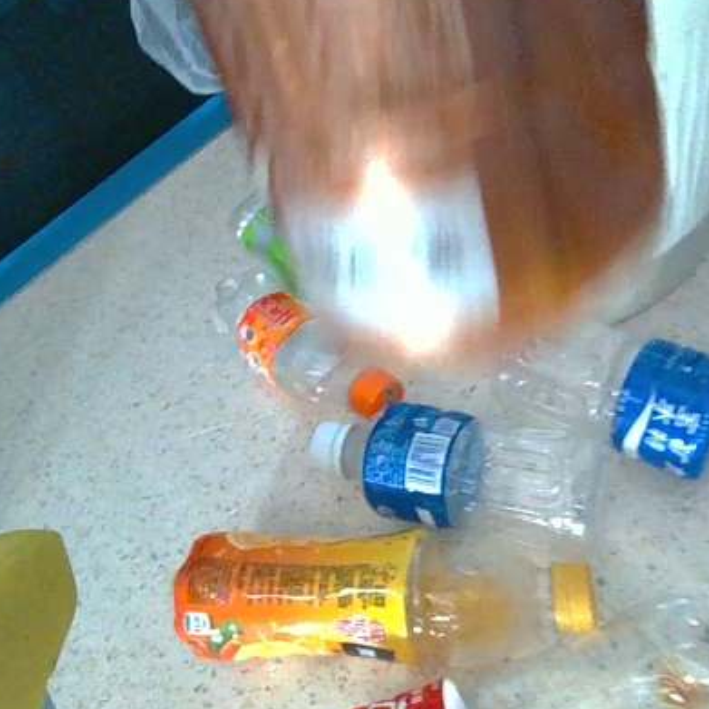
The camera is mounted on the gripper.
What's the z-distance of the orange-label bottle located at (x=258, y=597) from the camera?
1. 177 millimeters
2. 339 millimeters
2
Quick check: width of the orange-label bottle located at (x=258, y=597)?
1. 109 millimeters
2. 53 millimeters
2
